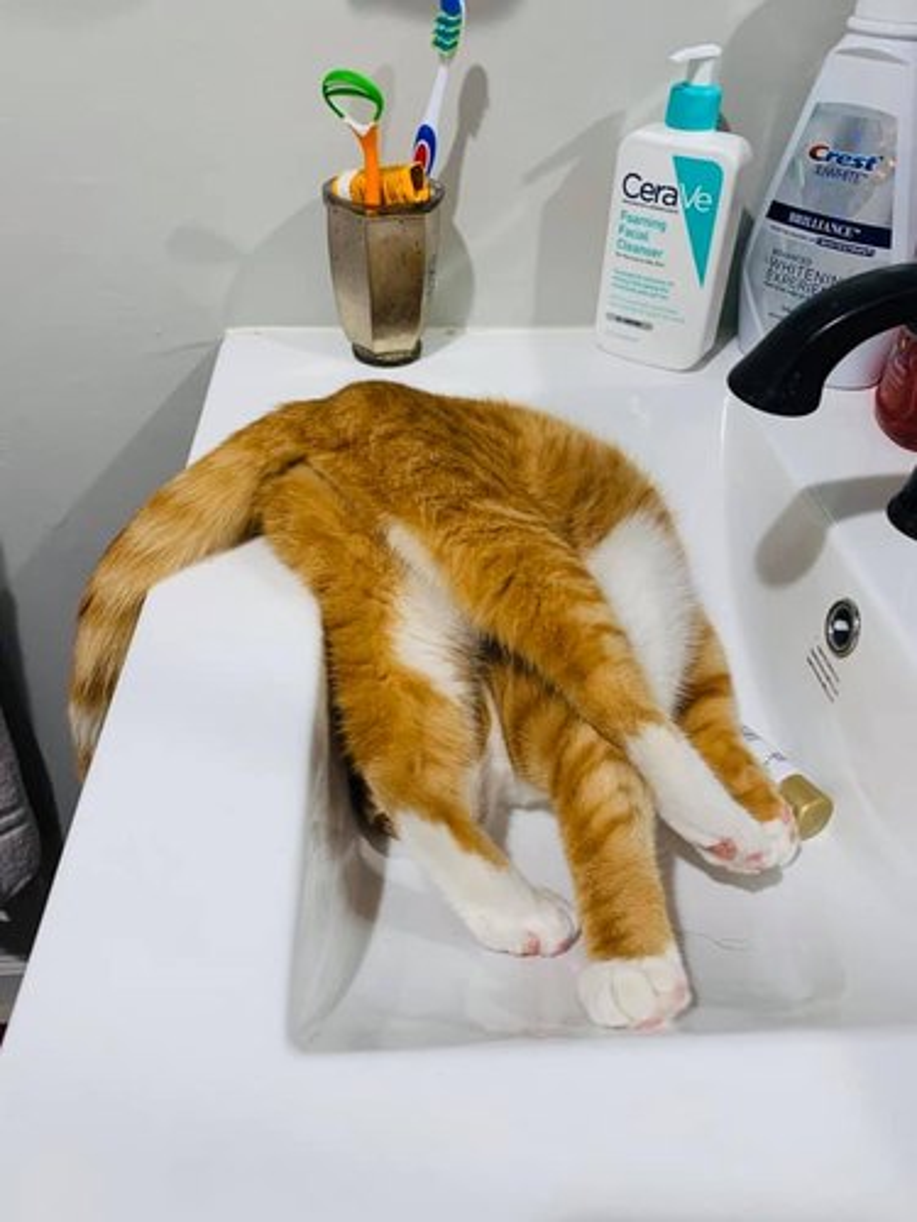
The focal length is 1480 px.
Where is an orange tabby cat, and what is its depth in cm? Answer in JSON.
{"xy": [482, 656], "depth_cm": 74.1}
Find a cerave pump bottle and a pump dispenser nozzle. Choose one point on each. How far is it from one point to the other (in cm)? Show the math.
Cerave pump bottle: at (673, 226), depth ≈ 78.5 cm
Pump dispenser nozzle: at (695, 89), depth ≈ 75.7 cm
Offset across the image ≈ 6.3 cm
Depth offset = 78.5 − 75.7 = 2.8 cm
Straight-line distance = √(offset across the image² + depth offset²) = √(6.3² + 2.8²) = 6.9 cm
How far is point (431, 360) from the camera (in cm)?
84.7
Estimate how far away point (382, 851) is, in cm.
69.3
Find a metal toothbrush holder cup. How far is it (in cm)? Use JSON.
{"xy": [382, 272], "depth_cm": 78.5}
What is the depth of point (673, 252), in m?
0.79
